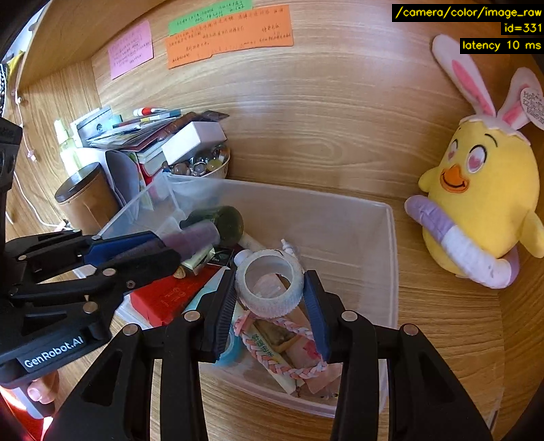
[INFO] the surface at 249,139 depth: 307 millimetres
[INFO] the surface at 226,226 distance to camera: 203 millimetres
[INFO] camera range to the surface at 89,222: 201 millimetres
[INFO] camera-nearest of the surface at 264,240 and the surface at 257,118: The surface at 264,240
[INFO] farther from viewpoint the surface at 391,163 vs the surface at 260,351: The surface at 391,163
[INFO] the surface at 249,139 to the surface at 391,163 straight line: 216 millimetres
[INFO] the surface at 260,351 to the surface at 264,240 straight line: 129 millimetres
